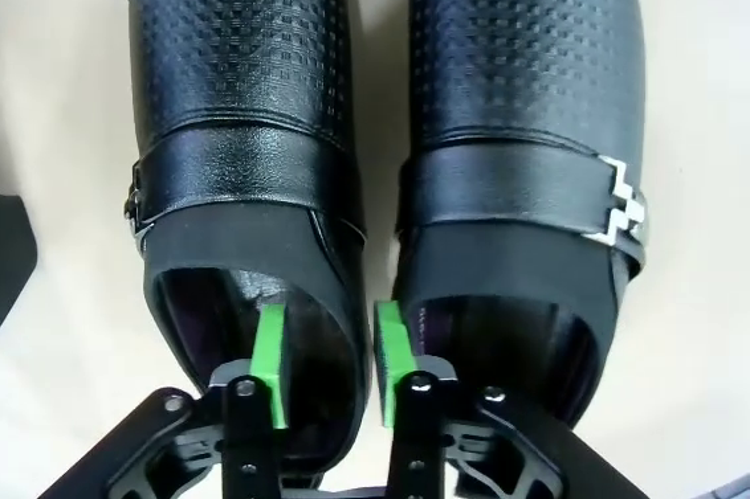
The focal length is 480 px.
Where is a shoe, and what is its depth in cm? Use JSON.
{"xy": [244, 205], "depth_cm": 12.4}
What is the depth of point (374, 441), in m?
0.28
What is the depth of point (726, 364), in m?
0.24
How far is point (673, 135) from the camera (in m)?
0.19
